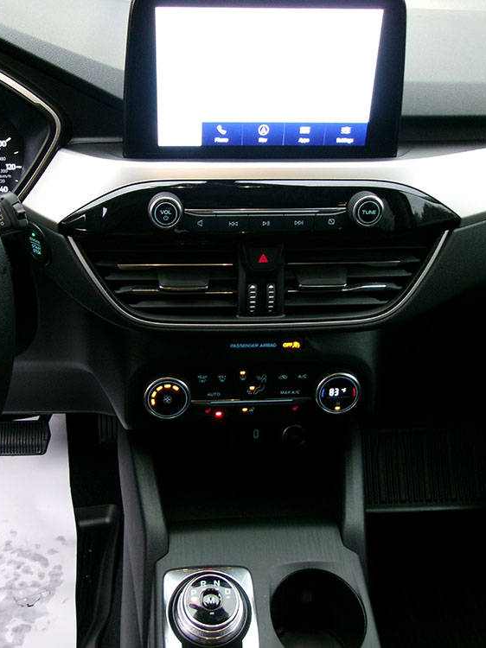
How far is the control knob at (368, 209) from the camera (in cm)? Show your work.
Endpoints: (347, 209), (385, 209)
Actual size ~ 3.2 cm
Size in pixels = 385 - 347 = 38 px
Focal length ~ 670 px
Distance from the camera = focal length * actual size / size in pixels = 670 * 3.2 / 38 = 56.4 cm
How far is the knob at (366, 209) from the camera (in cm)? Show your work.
Endpoints: (347, 209), (385, 209)
Actual size ~ 3.2 cm
Size in pixels = 385 - 347 = 38 px
Distance from the camera = focal length * actual size / size in pixels = 670 * 3.2 / 38 = 56.4 cm
